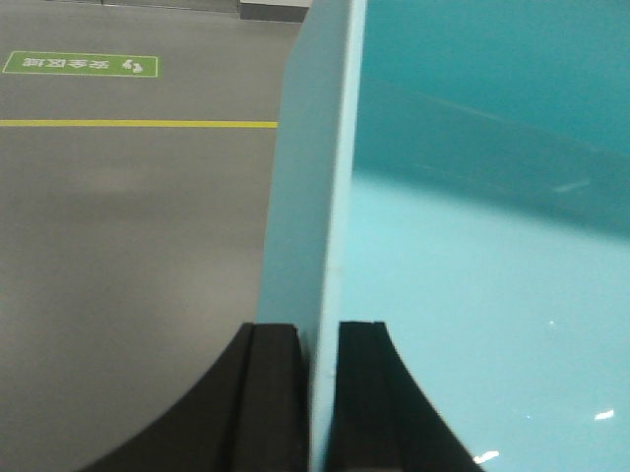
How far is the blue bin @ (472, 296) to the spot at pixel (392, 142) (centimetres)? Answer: About 8.6cm apart.
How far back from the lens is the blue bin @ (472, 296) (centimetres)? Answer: Its depth is about 23.6cm.
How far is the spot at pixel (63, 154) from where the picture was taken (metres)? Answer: Close to 1.921m.
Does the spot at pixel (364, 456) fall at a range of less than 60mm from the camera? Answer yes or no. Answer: no
